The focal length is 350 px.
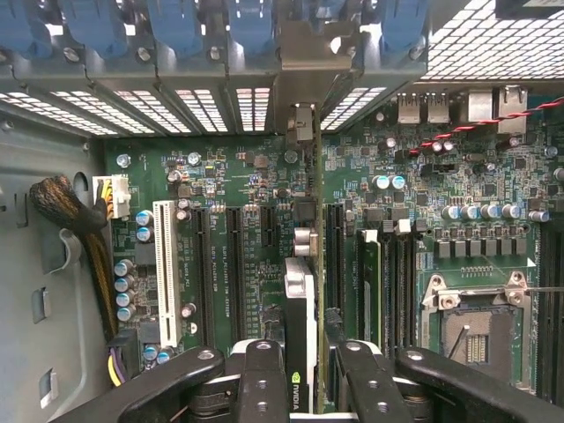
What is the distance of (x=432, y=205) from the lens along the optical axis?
0.726 feet

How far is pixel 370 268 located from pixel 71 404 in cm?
17.4

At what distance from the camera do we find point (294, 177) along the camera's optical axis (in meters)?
0.21

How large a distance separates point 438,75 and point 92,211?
179 mm

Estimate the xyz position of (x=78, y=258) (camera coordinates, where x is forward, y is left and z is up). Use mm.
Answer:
(185, 109, -23)

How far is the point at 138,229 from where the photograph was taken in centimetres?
20.4

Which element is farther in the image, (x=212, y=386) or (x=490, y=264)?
(x=490, y=264)

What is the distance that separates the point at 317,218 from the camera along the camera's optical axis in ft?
0.51

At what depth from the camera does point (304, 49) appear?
0.336 feet

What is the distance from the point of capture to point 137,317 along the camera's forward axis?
212 mm

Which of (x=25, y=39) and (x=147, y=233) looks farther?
(x=147, y=233)

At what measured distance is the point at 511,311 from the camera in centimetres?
22.9

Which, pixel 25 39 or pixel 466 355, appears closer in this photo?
pixel 25 39

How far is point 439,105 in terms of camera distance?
0.664 feet

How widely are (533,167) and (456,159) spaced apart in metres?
0.05

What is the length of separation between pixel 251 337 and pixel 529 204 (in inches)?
7.90

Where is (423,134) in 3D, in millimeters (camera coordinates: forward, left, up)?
(214, -88, 50)
